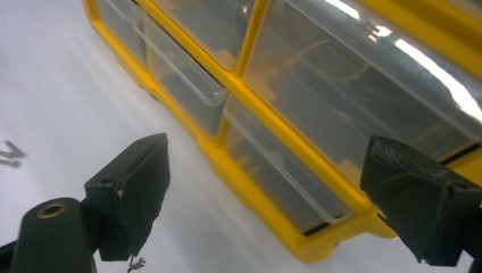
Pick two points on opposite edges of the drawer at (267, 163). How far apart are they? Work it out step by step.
Actual span ≈ 11.3 cm
Opposite edges: (227, 123), (328, 223)
Span in the image = √((328 − 227)² + (223 − 123)²) = 142 px
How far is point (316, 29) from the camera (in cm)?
12.1
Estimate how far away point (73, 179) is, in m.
0.23
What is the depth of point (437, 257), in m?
0.07
